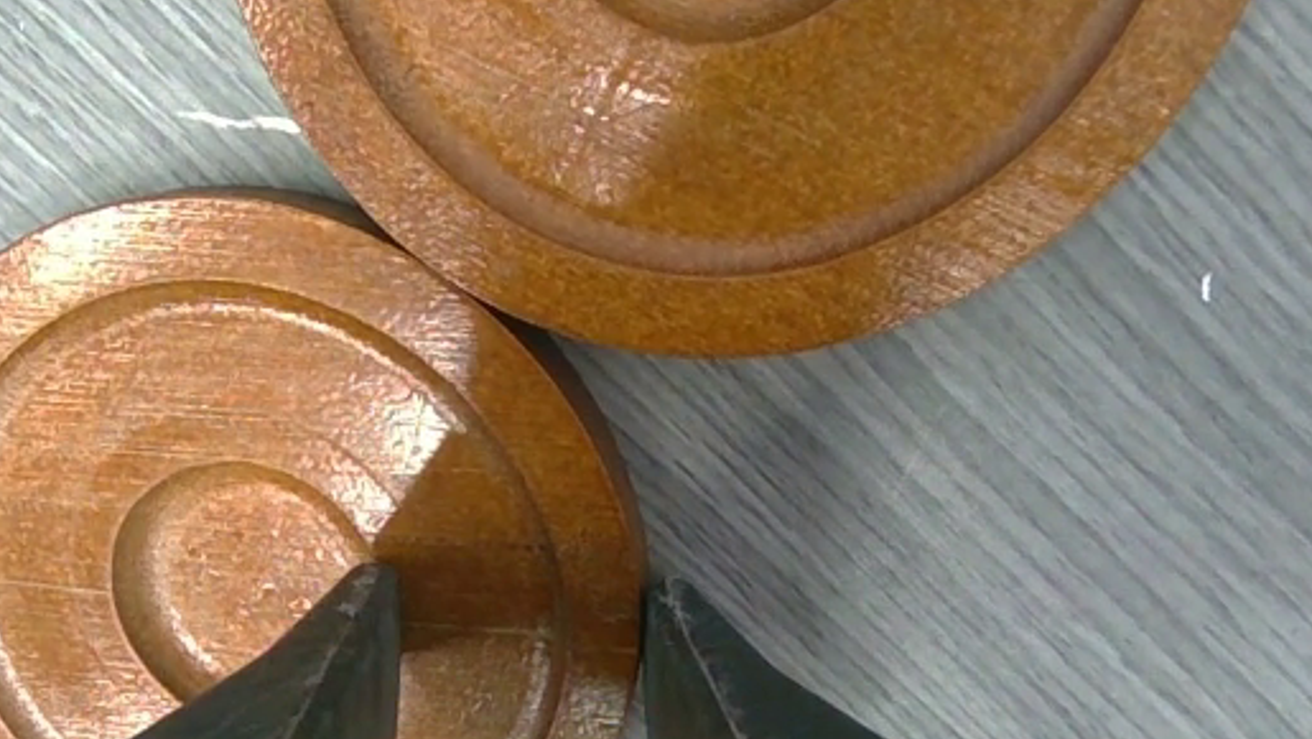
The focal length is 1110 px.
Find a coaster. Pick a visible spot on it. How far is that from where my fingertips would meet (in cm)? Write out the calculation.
Where the fingertips would meet: at (522, 604), depth ≈ 14.9 cm
Coaster: at (719, 87), depth ≈ 12.1 cm
Ahead = object depth - fingertip depth = 12.1 - 14.9 = -2.8 cm
Right of the fingertips ≈ 2.2 cm
Down from the fingertips ≈ -6.0 cm
Straight-line distance = √(ahead² + right² + down²) = √((-2.8)² + 2.2² + (-6.0)²) = 7.0 cm
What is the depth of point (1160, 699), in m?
0.144
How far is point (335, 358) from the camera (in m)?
0.136
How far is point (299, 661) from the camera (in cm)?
10.9
